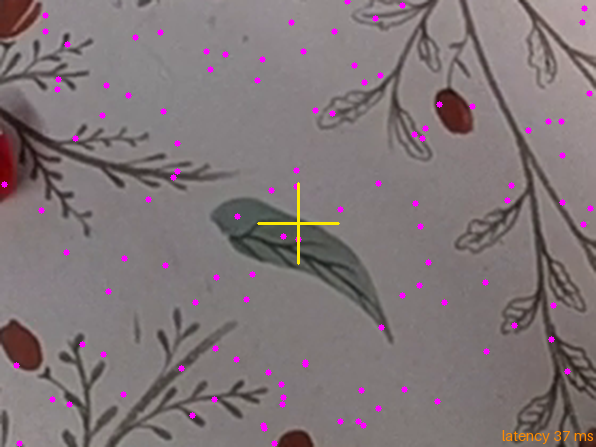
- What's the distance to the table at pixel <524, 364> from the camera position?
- From the lens, the table at pixel <524, 364> is about 10.4 centimeters away.
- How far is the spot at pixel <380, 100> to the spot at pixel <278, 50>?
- distance from the spot at pixel <380, 100> to the spot at pixel <278, 50> is roughly 1.9 centimeters
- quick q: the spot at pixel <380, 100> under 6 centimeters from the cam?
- No
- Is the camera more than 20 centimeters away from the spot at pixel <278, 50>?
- No
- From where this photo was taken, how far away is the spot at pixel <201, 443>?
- The camera sees the spot at pixel <201, 443> at a depth of 10.2 centimeters.
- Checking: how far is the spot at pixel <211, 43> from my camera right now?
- From the lens, the spot at pixel <211, 43> is about 11.8 centimeters away.
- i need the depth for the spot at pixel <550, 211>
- The distance from the camera to the spot at pixel <550, 211> is 11.0 centimeters.
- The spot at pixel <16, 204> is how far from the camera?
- The spot at pixel <16, 204> lies at roughly 11.2 centimeters from the camera.
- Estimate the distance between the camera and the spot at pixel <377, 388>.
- The scene depth at the spot at pixel <377, 388> is 10.3 centimeters.
